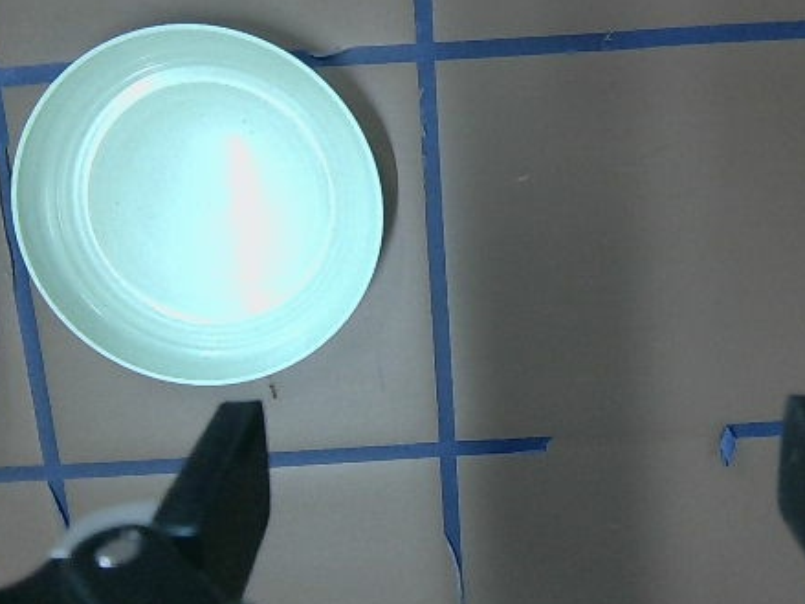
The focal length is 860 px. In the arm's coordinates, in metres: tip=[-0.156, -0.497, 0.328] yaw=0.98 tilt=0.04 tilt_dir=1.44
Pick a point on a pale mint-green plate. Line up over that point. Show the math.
Pale mint-green plate: at (198, 215)
Where the gripper would land: (472, 173)
Offset right in the picture: about -0.153 m
Offset up in the picture: about -0.020 m
Picture right, in the arm's axes = (cos(yaw), sin(yaw)) = (cos(0.98), sin(0.98)) = (0.557, 0.830)
Picture up, in the arm's axes = (-sin(yaw), cos(yaw)) = (-0.830, 0.557)
Move = offset right * picture right + offset up * picture up = -0.153 * (0.557, 0.830) + (-0.020) * (-0.830, 0.557) = (-0.069, -0.138) m
New position = tip + move = (-0.156, -0.497) + (-0.069, -0.138) = (-0.225, -0.635) m
Distance to move = sqrt((-0.069)^2 + (-0.138)^2) = 0.154 m
Lined up before moving (within 0.02 m)? 0.154 >= 0.02, so no
